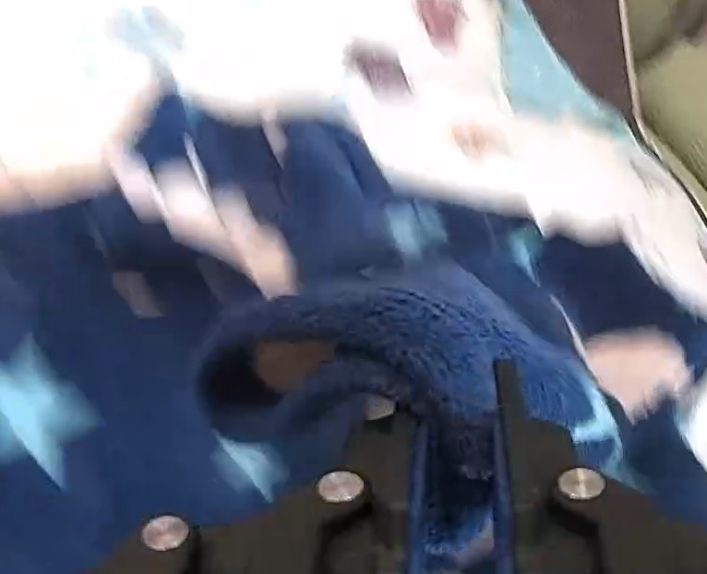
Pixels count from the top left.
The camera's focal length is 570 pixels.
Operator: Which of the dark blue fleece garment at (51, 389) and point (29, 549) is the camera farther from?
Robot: Between the dark blue fleece garment at (51, 389) and point (29, 549), the more distant from the lens is the dark blue fleece garment at (51, 389).
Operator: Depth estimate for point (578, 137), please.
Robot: Point (578, 137) is at a depth of 73.2 cm.
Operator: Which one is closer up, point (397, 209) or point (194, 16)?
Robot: Between point (397, 209) and point (194, 16), the lens is nearest to point (397, 209).
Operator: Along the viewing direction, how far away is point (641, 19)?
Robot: Point (641, 19) appears at a camera distance of 106.9 cm.
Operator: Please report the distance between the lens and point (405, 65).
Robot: Point (405, 65) sits 69.2 cm from the camera.
